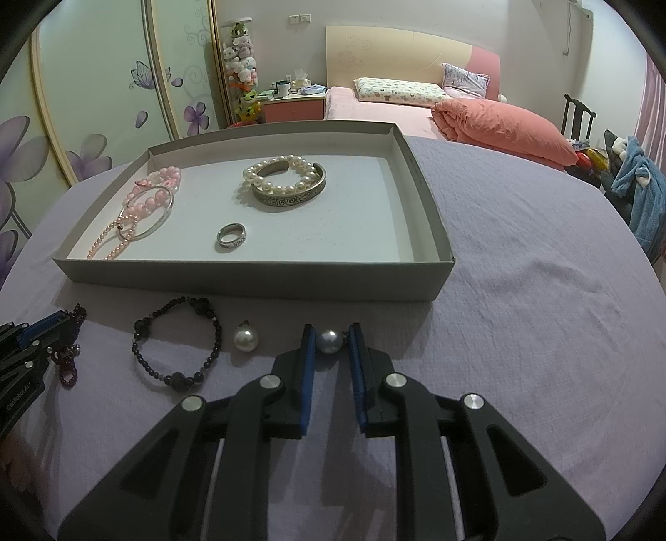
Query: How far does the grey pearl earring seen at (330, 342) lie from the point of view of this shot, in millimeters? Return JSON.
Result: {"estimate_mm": 120}
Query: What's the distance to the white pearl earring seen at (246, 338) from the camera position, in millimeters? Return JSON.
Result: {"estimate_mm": 120}
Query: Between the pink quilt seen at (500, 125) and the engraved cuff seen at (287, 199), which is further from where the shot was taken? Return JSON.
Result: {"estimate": "pink quilt"}
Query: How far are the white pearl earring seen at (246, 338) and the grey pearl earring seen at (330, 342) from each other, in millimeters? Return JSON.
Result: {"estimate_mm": 42}
